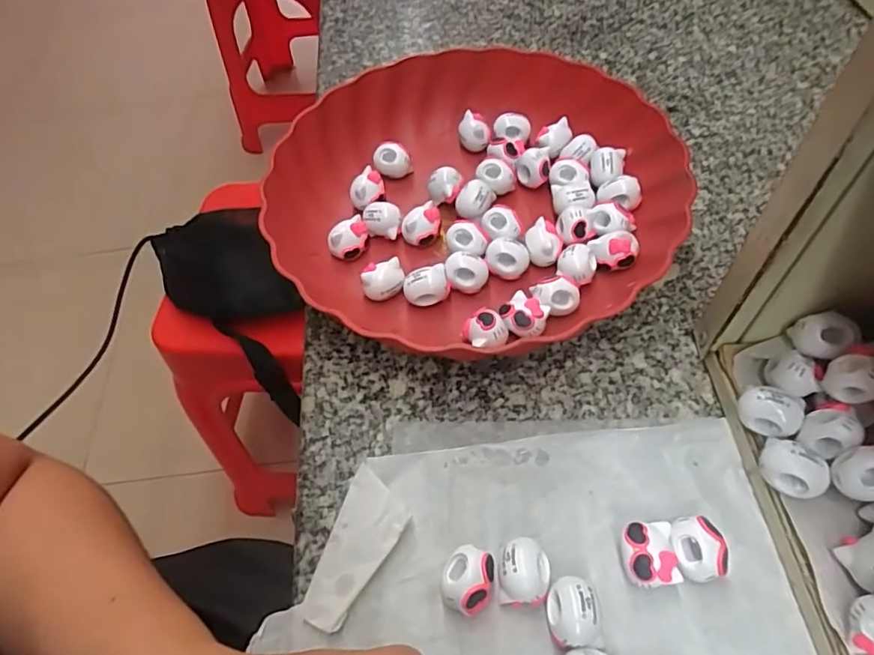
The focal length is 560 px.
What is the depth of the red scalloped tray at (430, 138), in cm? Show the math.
Edge pixels: (261, 203), (693, 203)
Physical size ≈ 26.8 cm
Apparent size = 693 - 261 = 432 px
Depth = focal length × physical size / apparent size = 560 × 26.8 / 432 = 34.7 cm
